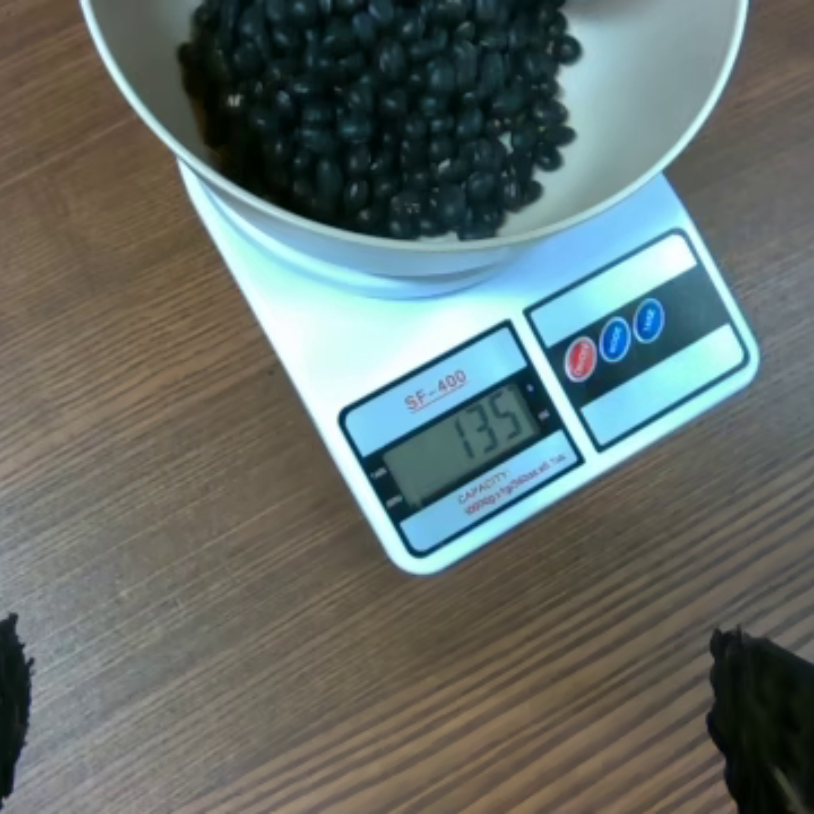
### is the white scale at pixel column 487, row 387 left of the jaws
No

### left/right + up/down from the gripper axis to the white bowl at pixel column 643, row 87
Report lengths in centimetres.
To face the white bowl head-on, the hand should translate 7.6 cm to the right and 6.3 cm up.

### Please report the distance between the lens and the white bowl. Report lengths in centimetres.
The camera is separated from the white bowl by 21.5 cm.

